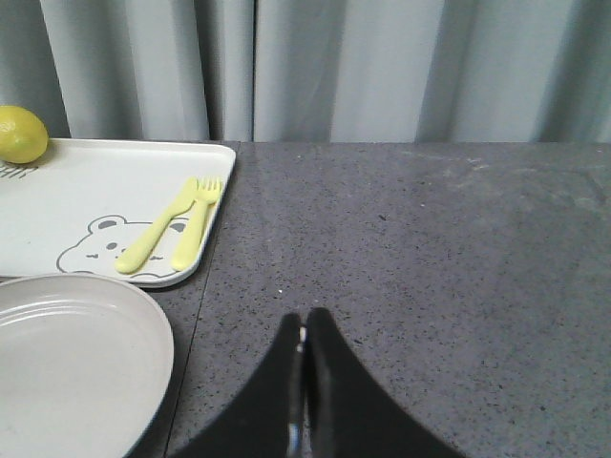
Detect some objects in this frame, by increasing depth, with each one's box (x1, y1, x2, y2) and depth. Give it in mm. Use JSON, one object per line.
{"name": "white plate", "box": [0, 274, 174, 458], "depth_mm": 330}
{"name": "yellow knife", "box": [115, 177, 198, 274], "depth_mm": 423}
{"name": "white tray", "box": [0, 139, 236, 288], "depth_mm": 491}
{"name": "yellow fork", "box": [171, 177, 222, 271], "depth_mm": 510}
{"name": "yellow fruit", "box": [0, 105, 49, 164], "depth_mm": 539}
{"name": "gray curtain", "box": [0, 0, 611, 142], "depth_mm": 603}

